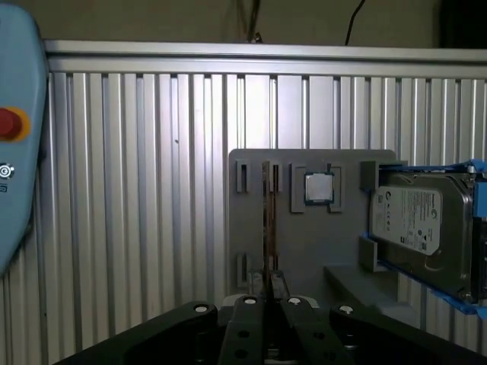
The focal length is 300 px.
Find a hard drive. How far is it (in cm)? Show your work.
Pixel: (428, 232)
Endpoints: (427, 284), (428, 171)
Size in the image = √((428 - 427)² + (284 - 171)²) = 113 px
Actual size ≈ 10.0 cm
Distance = focal length · actual size / size in the image = 300 · 10.0 / 113 = 26.5 cm
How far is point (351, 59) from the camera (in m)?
0.366
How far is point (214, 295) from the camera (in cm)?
36.5
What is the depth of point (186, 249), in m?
0.362
